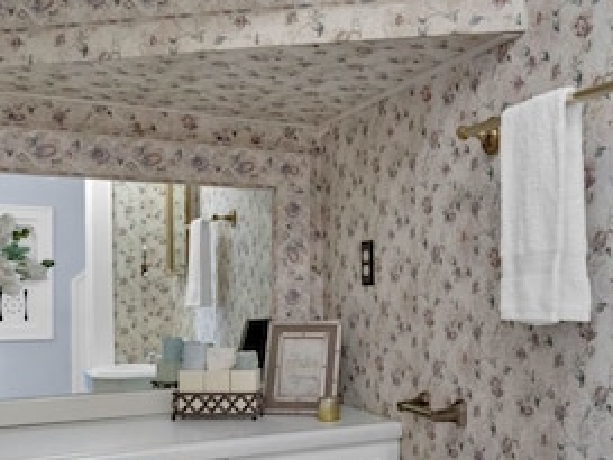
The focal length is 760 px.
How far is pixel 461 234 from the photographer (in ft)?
6.20

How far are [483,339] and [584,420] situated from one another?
15.1 inches

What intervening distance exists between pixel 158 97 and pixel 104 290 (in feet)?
1.97

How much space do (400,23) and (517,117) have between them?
42 cm

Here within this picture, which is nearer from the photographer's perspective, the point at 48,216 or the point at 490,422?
the point at 490,422

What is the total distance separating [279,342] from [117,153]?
2.53 feet

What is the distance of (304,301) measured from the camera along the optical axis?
8.78ft

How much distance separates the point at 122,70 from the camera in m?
2.13

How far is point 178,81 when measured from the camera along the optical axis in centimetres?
222

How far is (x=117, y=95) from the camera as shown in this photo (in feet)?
7.85

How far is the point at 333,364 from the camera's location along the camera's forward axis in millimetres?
2408

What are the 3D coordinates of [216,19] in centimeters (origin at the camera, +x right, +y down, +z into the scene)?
(-20, -50, 192)

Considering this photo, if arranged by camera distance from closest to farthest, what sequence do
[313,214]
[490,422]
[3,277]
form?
[490,422]
[3,277]
[313,214]

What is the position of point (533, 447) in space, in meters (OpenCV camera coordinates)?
(0.50, 0.48, 1.59)

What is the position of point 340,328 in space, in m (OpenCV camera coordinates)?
(0.11, 0.32, 2.47)

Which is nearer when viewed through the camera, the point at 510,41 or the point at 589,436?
the point at 589,436

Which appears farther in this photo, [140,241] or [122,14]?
[140,241]

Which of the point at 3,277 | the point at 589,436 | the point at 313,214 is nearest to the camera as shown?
the point at 589,436

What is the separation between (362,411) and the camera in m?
2.36

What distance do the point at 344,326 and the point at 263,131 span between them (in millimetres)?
722

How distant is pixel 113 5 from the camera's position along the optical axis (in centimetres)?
197

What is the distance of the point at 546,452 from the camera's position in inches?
60.9

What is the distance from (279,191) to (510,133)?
1.26m
